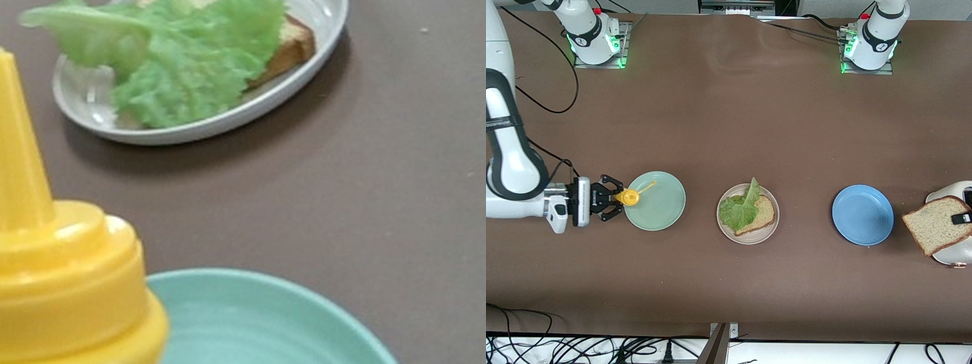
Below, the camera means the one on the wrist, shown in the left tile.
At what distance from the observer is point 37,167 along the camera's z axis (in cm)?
10.2

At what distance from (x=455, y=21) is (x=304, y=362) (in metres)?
0.25

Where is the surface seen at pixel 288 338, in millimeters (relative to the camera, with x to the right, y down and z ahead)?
(18, 64, 296)

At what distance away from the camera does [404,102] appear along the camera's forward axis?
1.332 ft

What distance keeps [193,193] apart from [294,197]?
5.7 centimetres

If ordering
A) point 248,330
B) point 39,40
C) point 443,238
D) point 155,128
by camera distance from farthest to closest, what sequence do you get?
point 39,40 > point 155,128 > point 443,238 > point 248,330

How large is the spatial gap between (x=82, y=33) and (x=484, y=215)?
0.874 feet

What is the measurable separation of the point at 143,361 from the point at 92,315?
0.01m

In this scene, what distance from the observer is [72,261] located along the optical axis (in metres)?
0.10

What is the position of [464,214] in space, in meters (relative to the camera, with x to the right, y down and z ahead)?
(0.099, 0.015, 0.341)

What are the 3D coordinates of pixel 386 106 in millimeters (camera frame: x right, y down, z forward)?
(77, -41, 407)

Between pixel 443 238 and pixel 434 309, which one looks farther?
pixel 443 238

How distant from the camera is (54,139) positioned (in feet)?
1.53

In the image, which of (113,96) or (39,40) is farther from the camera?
(39,40)

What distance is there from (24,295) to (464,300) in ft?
0.82

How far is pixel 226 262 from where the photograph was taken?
1.155ft

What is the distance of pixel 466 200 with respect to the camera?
34.6 centimetres

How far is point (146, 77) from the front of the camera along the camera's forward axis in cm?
42.2

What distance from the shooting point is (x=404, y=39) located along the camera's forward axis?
0.45 metres

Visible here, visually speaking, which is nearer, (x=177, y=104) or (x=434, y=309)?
(x=434, y=309)

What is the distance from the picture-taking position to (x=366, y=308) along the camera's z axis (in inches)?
12.41

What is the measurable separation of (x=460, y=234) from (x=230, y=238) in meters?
0.11

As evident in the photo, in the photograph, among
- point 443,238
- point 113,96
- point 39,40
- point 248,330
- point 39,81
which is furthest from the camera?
point 39,40
